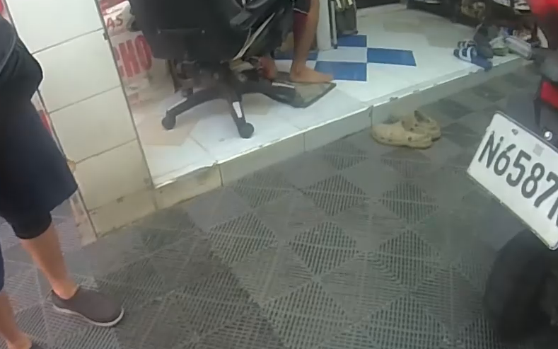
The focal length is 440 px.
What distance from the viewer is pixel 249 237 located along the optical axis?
1429 mm

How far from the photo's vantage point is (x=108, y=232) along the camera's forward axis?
1.478 meters

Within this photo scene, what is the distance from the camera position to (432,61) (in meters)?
2.466

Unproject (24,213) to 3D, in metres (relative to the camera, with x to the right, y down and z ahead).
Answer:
(-0.579, 0.082, 0.873)

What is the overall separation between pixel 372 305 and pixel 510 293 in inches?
16.87

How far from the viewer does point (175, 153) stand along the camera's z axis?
1682 millimetres

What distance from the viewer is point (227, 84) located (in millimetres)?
1848

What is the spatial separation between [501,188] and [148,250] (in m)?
1.093

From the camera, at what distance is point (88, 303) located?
1104mm

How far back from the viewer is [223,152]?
1.695 m

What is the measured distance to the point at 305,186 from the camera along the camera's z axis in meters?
1.639

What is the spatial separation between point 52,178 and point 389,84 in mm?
1804

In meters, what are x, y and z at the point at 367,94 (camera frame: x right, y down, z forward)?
(0.453, -0.397, 2.115)

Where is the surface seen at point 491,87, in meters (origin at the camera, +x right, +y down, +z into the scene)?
(1.339, -0.553, 2.423)

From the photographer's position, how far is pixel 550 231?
1.989ft
